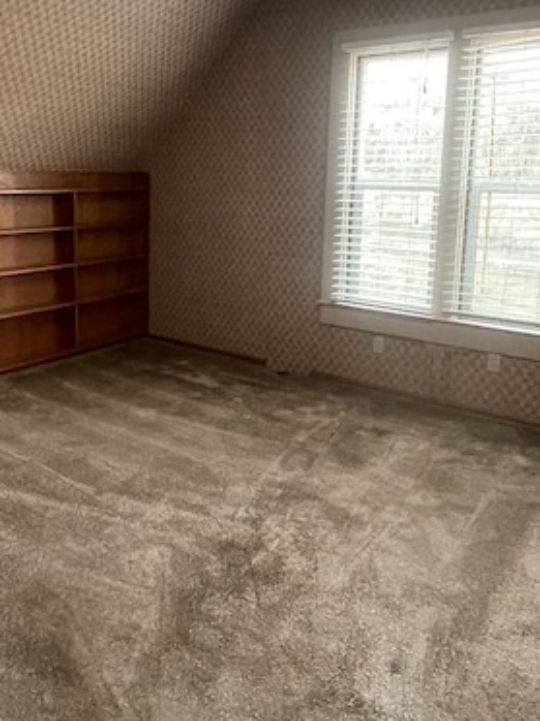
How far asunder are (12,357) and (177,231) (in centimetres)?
156

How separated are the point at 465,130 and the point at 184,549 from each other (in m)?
2.67

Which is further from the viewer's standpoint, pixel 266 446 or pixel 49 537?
pixel 266 446

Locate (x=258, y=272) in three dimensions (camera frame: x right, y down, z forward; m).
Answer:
(-0.11, -0.67, 4.61)

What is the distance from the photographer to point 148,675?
193 centimetres

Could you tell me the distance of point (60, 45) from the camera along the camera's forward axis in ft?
10.9

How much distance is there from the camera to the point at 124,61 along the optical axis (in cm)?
376

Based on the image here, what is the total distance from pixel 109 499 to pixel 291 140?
2613mm

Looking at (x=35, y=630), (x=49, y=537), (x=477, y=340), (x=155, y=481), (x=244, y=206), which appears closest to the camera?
(x=35, y=630)

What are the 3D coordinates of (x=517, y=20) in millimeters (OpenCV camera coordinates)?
(1268, -1789, 3300)

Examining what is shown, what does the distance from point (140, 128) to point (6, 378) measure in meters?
2.03

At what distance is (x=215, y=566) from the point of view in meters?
2.43

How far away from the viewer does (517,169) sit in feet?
11.6

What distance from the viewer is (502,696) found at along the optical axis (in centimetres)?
198

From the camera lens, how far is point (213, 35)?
4.06 meters

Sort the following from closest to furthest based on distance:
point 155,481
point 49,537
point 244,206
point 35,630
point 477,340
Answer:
1. point 35,630
2. point 49,537
3. point 155,481
4. point 477,340
5. point 244,206

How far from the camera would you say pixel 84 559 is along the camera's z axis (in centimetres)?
242

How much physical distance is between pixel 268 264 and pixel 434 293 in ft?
3.92

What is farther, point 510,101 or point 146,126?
point 146,126

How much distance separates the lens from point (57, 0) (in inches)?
119

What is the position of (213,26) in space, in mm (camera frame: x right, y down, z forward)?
(-379, -2218, 3981)

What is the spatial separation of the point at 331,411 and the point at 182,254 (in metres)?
1.87

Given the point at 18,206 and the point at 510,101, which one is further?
the point at 18,206
